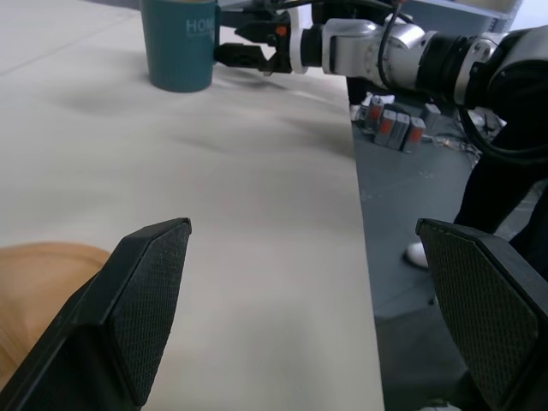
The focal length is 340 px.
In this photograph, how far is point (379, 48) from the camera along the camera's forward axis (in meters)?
0.358

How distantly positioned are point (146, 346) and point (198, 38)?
380 mm

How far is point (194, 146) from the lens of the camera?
0.322 metres

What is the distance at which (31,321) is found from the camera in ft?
0.537

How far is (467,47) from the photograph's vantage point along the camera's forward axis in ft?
1.036

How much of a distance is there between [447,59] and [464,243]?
31.9cm

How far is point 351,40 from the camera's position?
1.242ft

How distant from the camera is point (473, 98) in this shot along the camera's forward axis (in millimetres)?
324

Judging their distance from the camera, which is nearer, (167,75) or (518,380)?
(518,380)

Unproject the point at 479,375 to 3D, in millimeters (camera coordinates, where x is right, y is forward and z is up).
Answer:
(43, 71, -36)

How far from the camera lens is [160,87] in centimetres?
40.6

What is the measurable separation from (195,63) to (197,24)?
0.043m

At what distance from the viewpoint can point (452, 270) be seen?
8.2cm

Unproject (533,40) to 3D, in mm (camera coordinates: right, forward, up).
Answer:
(216, 278, 138)

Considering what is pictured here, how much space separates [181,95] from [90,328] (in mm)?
388

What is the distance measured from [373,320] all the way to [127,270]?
0.574ft

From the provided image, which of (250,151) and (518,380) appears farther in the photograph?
(250,151)

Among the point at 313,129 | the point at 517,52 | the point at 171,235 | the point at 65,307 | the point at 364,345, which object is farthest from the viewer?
the point at 313,129

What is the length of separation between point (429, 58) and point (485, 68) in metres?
0.054

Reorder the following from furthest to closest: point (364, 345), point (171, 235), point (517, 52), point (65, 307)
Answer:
point (517, 52) → point (364, 345) → point (171, 235) → point (65, 307)

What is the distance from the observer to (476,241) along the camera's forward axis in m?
0.075

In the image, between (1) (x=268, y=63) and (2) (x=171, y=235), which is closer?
(2) (x=171, y=235)

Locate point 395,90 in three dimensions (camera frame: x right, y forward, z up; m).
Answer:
(0.138, 0.383, 0.132)
